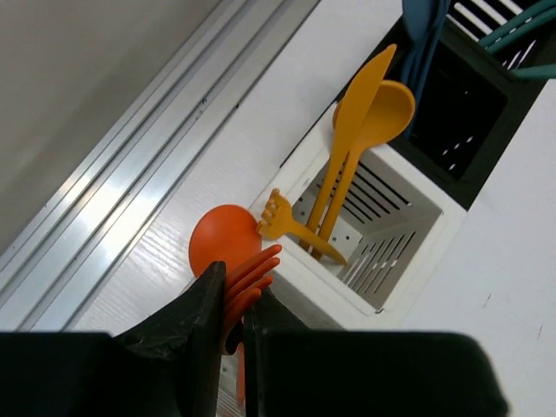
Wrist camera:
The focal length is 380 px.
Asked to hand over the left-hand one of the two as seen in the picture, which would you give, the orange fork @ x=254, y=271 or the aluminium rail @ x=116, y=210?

the aluminium rail

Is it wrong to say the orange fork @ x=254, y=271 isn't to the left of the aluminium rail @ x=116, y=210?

no

